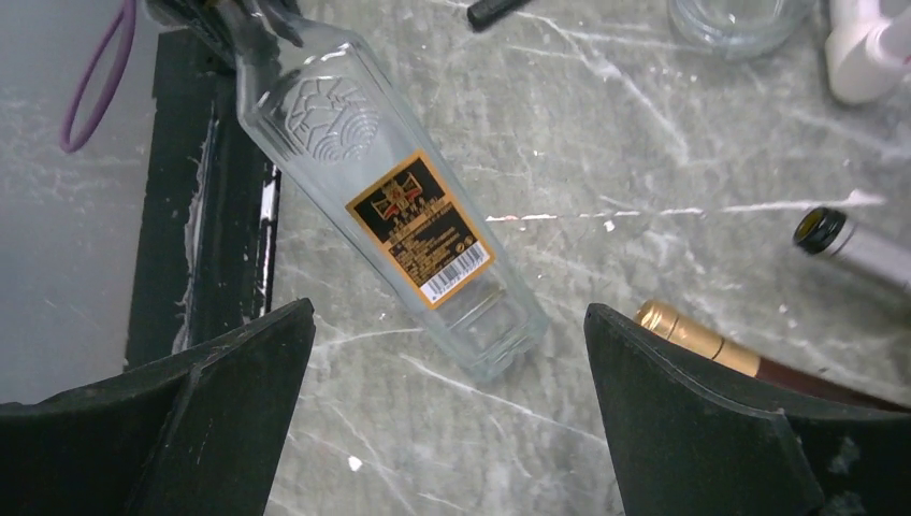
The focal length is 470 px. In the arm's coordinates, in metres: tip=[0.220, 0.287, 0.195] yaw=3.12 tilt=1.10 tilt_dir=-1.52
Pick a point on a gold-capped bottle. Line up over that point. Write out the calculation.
Gold-capped bottle: pixel (688, 331)
Spot straight below the gripper: (484, 335)
Offset right in the image ≈ 0.111 m
Offset up in the image ≈ 0.000 m
Image right, in the arm's axes = (cos(yaw), sin(yaw)) = (cos(3.12), sin(3.12)) = (-1.000, 0.022)
Image up, in the arm's axes = (-sin(yaw), cos(yaw)) = (-0.022, -1.000)
Move = offset right · image right + offset up · image up = 0.111 · (-1.000, 0.022) + 0.000 · (-0.022, -1.000) = (-0.111, 0.002) m
New position = tip + move = (0.220, 0.287) + (-0.111, 0.002) = (0.109, 0.289) m
Distance to move = √((-0.111)² + 0.002²) = 0.111 m
Lined up before the move (within 0.02 m)? 0.111 ≥ 0.02, so no
